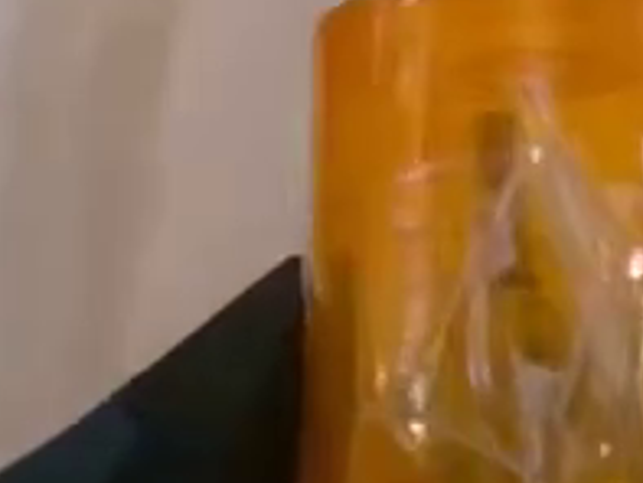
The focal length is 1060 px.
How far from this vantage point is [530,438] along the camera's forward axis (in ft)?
0.244

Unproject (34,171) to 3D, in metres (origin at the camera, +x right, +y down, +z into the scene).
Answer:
(-0.052, -0.013, 0.203)

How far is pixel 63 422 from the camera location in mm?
190

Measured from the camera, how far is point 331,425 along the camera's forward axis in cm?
8.4

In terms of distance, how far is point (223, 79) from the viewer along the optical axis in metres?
0.194

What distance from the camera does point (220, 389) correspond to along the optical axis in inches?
3.09

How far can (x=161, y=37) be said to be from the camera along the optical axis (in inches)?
7.86

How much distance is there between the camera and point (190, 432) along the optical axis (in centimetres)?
7.2

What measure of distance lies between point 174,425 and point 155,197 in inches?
4.86

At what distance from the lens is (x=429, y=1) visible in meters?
0.086

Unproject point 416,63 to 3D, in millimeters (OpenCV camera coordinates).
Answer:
(8, -14, 85)

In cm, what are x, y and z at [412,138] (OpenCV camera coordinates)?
(0.7, -0.8, 8.3)

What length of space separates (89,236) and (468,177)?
0.416 feet

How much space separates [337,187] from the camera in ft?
0.289
